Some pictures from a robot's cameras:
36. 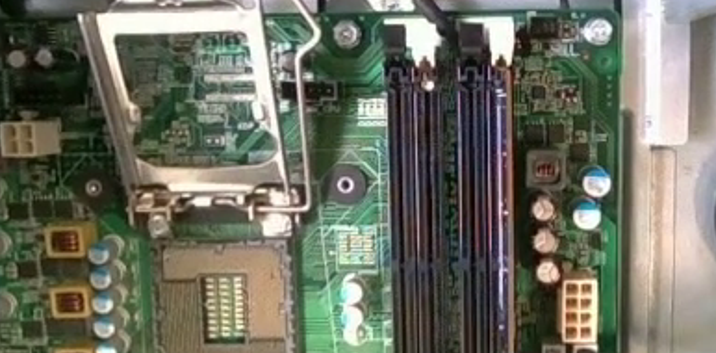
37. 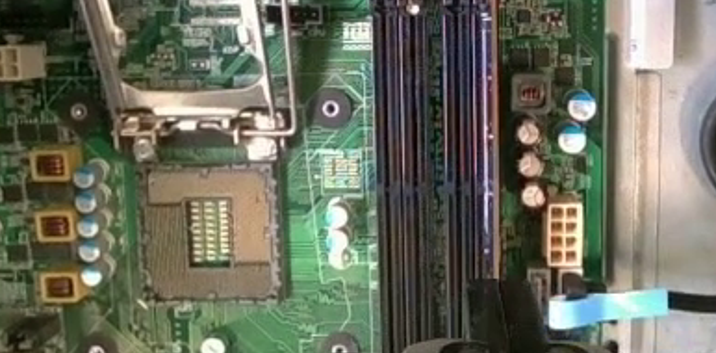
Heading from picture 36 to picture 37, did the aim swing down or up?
Down
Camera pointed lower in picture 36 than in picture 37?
No
